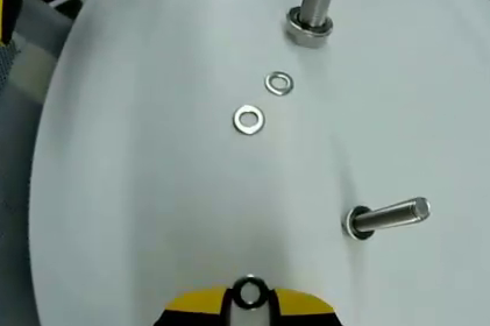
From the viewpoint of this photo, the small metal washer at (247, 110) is 149 mm away.
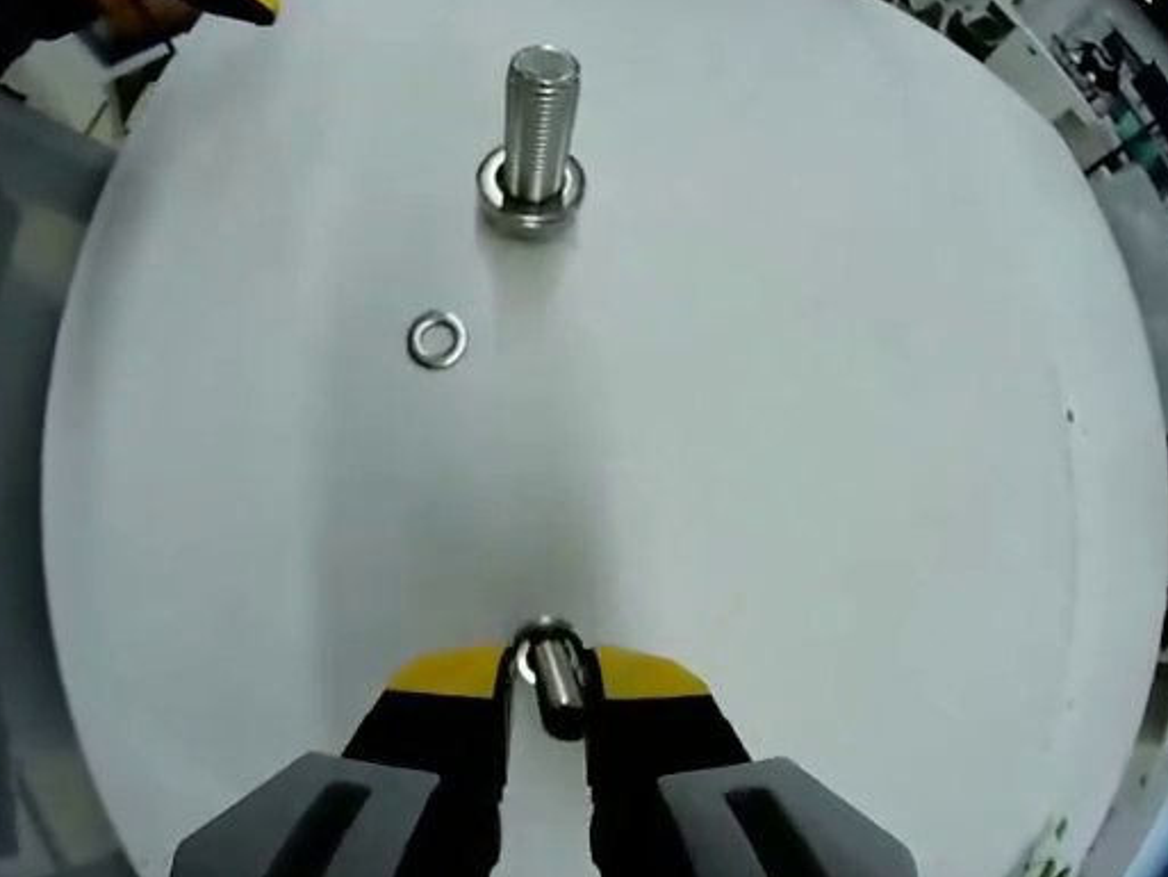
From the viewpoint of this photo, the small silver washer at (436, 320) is 151 mm away.
